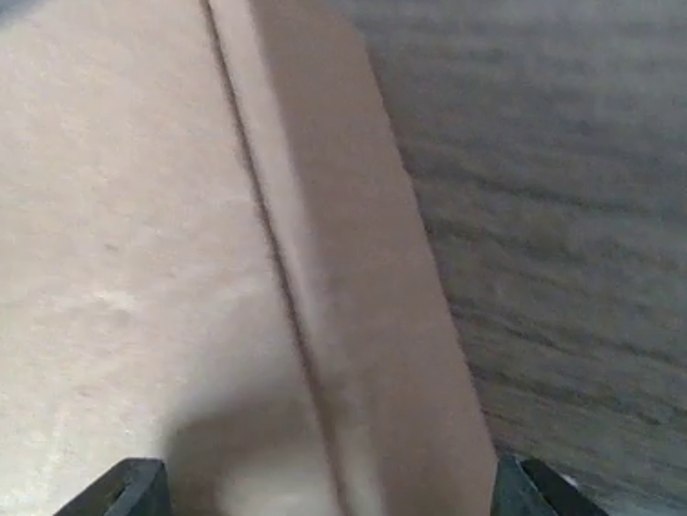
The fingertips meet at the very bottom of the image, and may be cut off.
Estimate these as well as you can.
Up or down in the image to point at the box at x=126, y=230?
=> up
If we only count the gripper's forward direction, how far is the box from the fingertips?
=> approx. 1.8 centimeters
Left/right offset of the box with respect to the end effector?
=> left 2.8 centimeters
